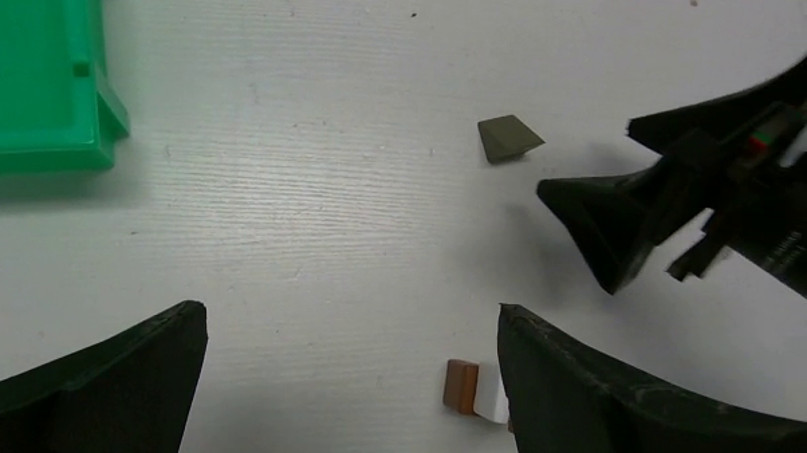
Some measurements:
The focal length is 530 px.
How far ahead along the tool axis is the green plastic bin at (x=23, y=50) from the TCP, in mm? 201 millimetres
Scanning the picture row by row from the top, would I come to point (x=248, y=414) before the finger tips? no
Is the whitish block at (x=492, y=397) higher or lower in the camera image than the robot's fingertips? lower
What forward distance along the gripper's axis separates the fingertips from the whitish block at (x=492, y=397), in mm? 43 millimetres
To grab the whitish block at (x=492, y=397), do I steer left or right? right
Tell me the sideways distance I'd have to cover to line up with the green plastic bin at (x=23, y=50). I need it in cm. left 19.7 centimetres
